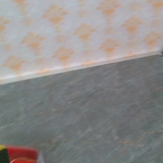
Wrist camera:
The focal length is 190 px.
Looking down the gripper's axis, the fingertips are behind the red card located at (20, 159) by 17 cm.
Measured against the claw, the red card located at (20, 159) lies left.
